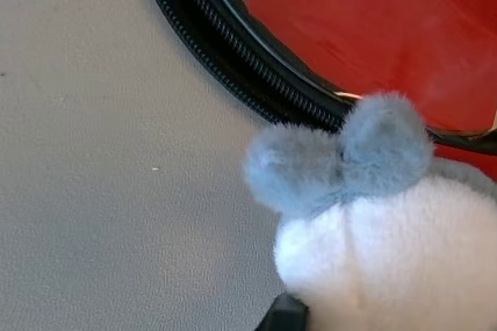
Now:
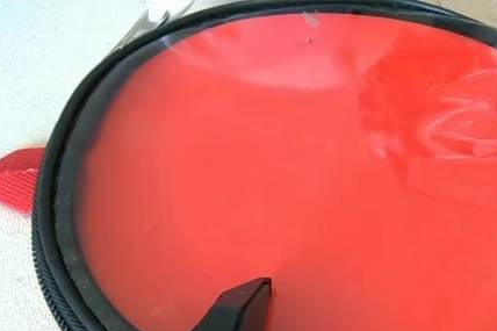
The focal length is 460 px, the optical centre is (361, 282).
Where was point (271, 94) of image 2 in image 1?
out of view
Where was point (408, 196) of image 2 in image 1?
out of view
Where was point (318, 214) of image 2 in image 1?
out of view
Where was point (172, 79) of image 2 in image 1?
out of view
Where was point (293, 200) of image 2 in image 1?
out of view
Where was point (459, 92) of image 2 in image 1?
out of view
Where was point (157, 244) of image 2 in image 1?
out of view
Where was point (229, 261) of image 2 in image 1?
out of view
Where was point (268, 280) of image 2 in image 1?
out of view
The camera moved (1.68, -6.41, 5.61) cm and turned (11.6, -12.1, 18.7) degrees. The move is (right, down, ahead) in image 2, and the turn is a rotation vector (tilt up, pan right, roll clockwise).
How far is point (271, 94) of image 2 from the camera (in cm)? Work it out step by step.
Same point in image 1: out of view, so can't triangulate
Estimated depth: about 15.4 cm
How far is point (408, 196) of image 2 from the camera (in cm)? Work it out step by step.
Same point in image 1: out of view, so can't triangulate
Estimated depth: about 14.0 cm
